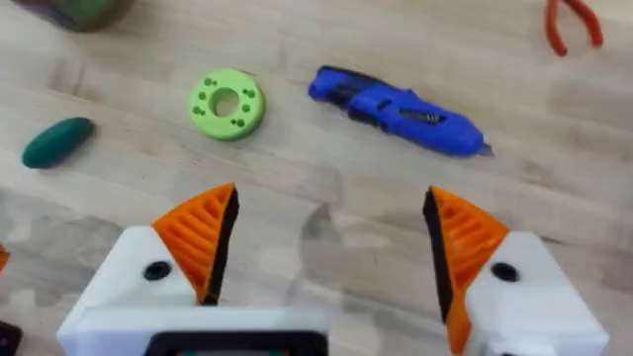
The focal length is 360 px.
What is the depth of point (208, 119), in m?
0.43
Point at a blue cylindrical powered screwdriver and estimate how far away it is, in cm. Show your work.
Pixel: (383, 105)
Endpoints: (314, 79), (489, 145)
Size in the image = √((489 - 314)² + (145 - 79)²) = 187 px
True size ≈ 21.8 cm
Distance from the camera = focal length × true size / size in the image = 360 × 21.8 / 187 = 42.0 cm
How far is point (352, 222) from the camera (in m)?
0.42
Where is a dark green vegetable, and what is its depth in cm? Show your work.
Pixel: (62, 137)
Endpoints: (27, 166), (86, 118)
Size in the image = √((86 - 27)² + (166 - 118)²) = 76 px
True size ≈ 8.9 cm
Distance from the camera = focal length × true size / size in the image = 360 × 8.9 / 76 = 42.2 cm
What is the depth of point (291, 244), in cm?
42.5
